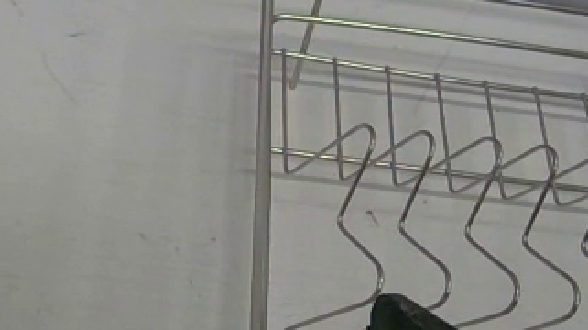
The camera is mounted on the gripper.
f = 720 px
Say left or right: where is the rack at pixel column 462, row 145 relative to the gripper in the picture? Right.
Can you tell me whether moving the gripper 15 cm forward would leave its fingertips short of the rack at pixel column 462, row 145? Yes.
